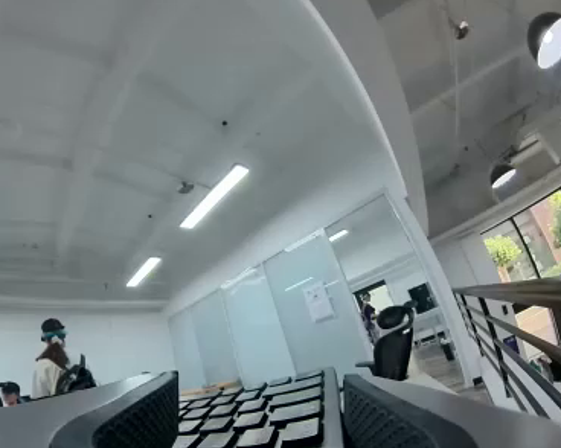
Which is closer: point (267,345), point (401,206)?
Of the two, point (267,345) and point (401,206), the one nearest the camera is point (401,206).
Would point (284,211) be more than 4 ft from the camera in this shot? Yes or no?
Yes.
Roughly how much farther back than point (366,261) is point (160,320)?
Relative to the camera, point (160,320) is deeper than point (366,261) by 6.2 ft.
